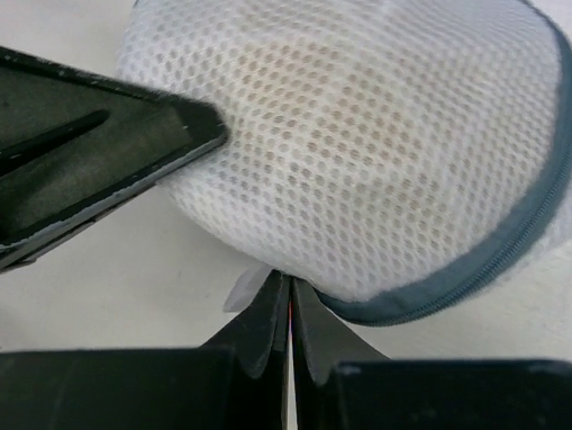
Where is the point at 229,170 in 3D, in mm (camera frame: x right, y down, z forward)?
(-17, -13, 135)

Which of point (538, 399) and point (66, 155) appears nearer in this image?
point (538, 399)

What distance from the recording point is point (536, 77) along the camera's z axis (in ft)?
0.482

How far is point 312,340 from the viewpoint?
8.9 centimetres

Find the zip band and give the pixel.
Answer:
(464, 267)

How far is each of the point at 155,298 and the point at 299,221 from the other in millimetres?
196

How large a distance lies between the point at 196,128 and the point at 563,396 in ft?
0.386

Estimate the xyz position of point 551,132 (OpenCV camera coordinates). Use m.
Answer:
(0.087, -0.027, 0.143)

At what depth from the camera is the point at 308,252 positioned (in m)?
0.133

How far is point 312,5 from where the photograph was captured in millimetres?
142

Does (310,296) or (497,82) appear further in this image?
(497,82)

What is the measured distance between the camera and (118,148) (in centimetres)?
12.7

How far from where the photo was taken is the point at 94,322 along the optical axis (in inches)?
12.20

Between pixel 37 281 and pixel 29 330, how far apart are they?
0.036 metres

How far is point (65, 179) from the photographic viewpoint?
12.2 cm

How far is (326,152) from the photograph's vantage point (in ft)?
0.429

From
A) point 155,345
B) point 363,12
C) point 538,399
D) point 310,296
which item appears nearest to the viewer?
point 538,399

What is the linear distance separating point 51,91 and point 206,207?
0.054 meters
